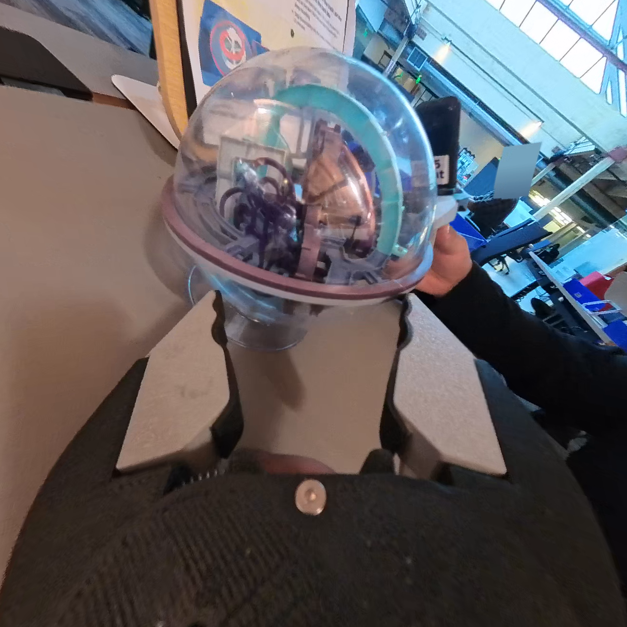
Behind the grey table near (68, 220), at a greater camera distance, sits the poster near (210, 51), by 4.7 cm.
Behind the maze ball near (305, 176), at a greater camera distance, sits the point at (162, 143), by 18.4 cm.
Behind the point at (101, 313), at a greater camera distance, sits the point at (386, 315), by 18.6 cm.
Behind the point at (624, 550), at a greater camera distance, sits the point at (543, 389), by 11.9 cm.
